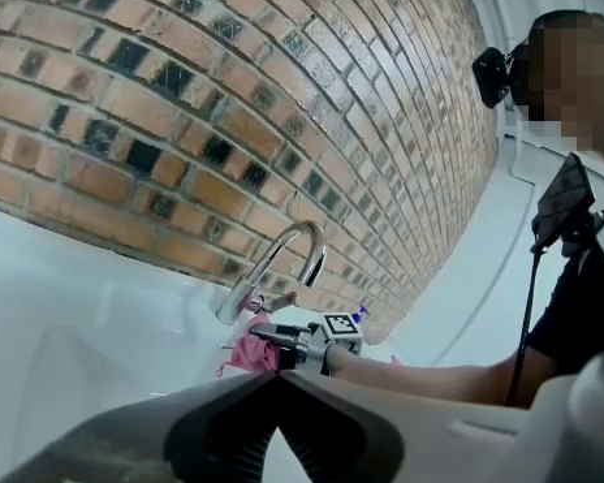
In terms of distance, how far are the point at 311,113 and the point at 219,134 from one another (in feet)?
0.598

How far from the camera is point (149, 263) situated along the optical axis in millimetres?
295

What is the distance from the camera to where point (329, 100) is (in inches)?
14.42

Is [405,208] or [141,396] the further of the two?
[405,208]

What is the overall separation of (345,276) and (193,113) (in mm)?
598

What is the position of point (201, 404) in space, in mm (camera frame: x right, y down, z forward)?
(-36, 60, 51)

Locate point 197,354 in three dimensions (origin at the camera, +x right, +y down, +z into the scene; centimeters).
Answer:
(-17.5, 19.2, 26.8)

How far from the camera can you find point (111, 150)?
200mm

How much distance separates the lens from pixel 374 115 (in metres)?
0.440

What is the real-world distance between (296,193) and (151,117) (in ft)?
0.964

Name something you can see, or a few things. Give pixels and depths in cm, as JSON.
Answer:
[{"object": "faucet", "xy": [236, 302], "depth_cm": 35.2}]

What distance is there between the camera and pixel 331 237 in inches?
20.95

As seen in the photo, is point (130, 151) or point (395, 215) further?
point (395, 215)

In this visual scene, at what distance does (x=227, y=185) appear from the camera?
329 millimetres

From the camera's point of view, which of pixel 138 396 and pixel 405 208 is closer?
pixel 138 396

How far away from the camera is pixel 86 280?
193 millimetres

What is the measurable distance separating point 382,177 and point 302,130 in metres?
0.285

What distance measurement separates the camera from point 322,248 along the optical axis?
254 mm
